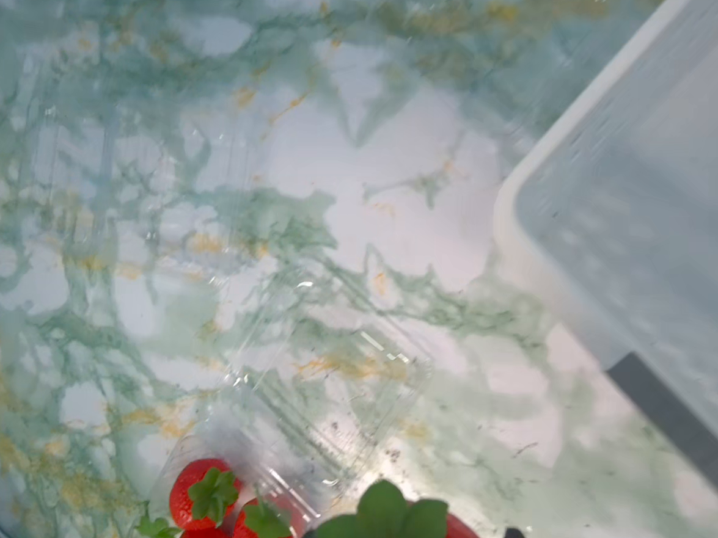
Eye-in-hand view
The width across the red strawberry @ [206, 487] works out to 3.6 centimeters.
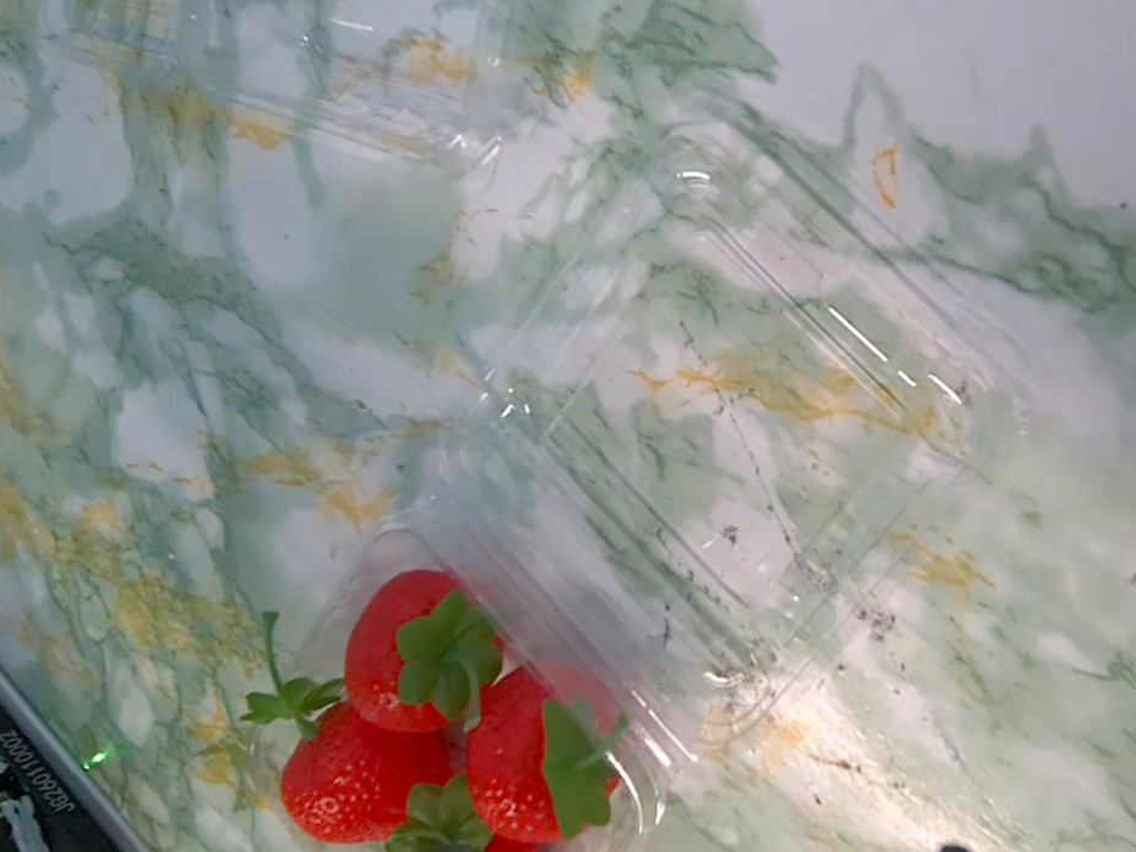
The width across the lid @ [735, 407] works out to 13.6 centimeters.
